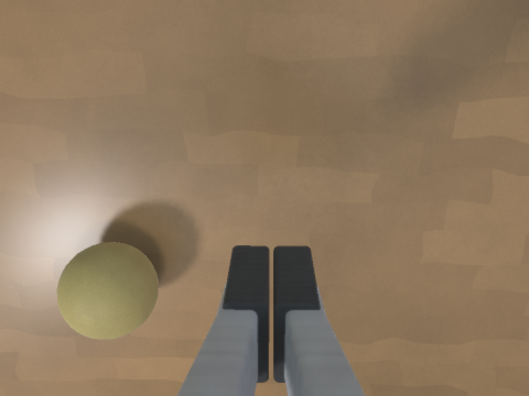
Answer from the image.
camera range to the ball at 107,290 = 17 cm
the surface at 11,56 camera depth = 18 cm
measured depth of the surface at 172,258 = 21 cm
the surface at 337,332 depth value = 22 cm
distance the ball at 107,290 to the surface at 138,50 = 10 cm
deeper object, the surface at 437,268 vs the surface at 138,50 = The surface at 437,268
